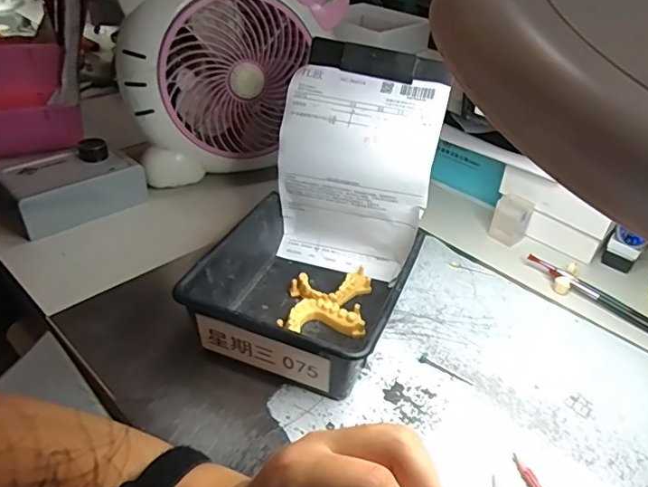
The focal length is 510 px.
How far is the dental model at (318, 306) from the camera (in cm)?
47.5
